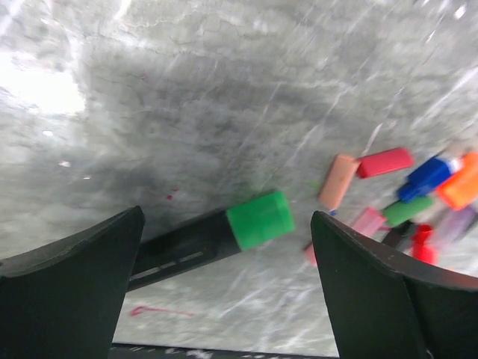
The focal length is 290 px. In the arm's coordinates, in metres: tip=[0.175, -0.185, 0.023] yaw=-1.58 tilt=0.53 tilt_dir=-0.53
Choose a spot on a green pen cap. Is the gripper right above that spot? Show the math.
Green pen cap: at (258, 221)
Where the gripper would land: (223, 209)
Gap right in the image ≈ 0.018 m
Gap up in the image ≈ -0.007 m
Image right, in the arm's axes = (cos(yaw), sin(yaw)) = (cos(-1.58), sin(-1.58)) = (-0.009, -1.000)
Image up, in the arm's axes = (-sin(yaw), cos(yaw)) = (1.000, -0.009)
Move = gap right × image right + gap up × image up = 0.018 × (-0.009, -1.000) + (-0.007) × (1.000, -0.009) = (-0.007, -0.018) m
Target = tip + move = (0.175, -0.185) + (-0.007, -0.018) = (0.168, -0.203) m
Distance to move = √((-0.007)² + (-0.018)²) = 0.019 m
Lined up (within 0.02 m)? 0.019 < 0.02, so yes
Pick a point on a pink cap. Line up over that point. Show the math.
Pink cap: at (370, 220)
Where the gripper would land: (223, 209)
Gap right in the image ≈ 0.095 m
Gap up in the image ≈ -0.020 m
Image right, in the arm's axes = (cos(yaw), sin(yaw)) = (cos(-1.58), sin(-1.58)) = (-0.009, -1.000)
Image up, in the arm's axes = (-sin(yaw), cos(yaw)) = (1.000, -0.009)
Move = gap right × image right + gap up × image up = 0.095 × (-0.009, -1.000) + (-0.020) × (1.000, -0.009) = (-0.021, -0.095) m
Target = tip + move = (0.175, -0.185) + (-0.021, -0.095) = (0.154, -0.280) m
Distance to move = √((-0.021)² + (-0.095)²) = 0.097 m
Already lined up (within 0.02 m)? 0.097 ≥ 0.02, so no
